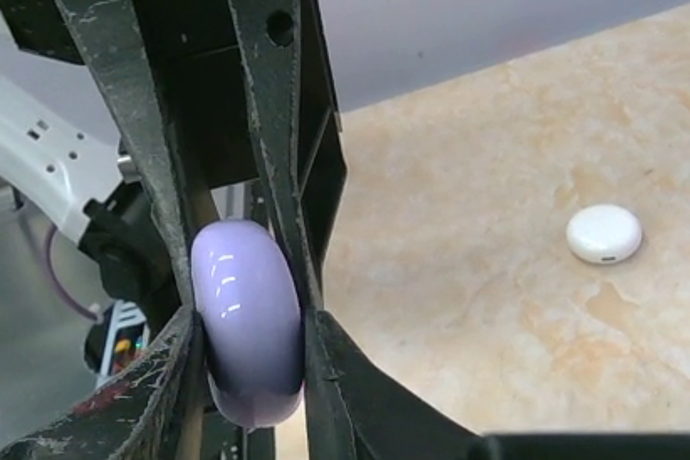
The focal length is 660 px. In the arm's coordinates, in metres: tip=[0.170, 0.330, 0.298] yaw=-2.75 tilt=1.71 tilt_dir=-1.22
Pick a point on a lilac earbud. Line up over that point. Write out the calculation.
Lilac earbud: pixel (244, 289)
Where the gripper would land: below the picture
Error right in the picture ≈ 0.001 m
Error up in the picture ≈ -0.004 m
Picture right, in the arm's axes = (cos(yaw), sin(yaw)) = (cos(-2.75), sin(-2.75)) = (-0.924, -0.382)
Picture up, in the arm's axes = (-sin(yaw), cos(yaw)) = (0.382, -0.924)
Move = error right · picture right + error up · picture up = 0.001 · (-0.924, -0.382) + (-0.004) · (0.382, -0.924) = (-0.002, 0.003) m
Goal = tip + move = (0.170, 0.330) + (-0.002, 0.003) = (0.168, 0.333) m
Distance to move = √((-0.002)² + 0.003²) = 0.004 m
Lined up before moving (within 0.02 m)? 0.004 < 0.02, so yes
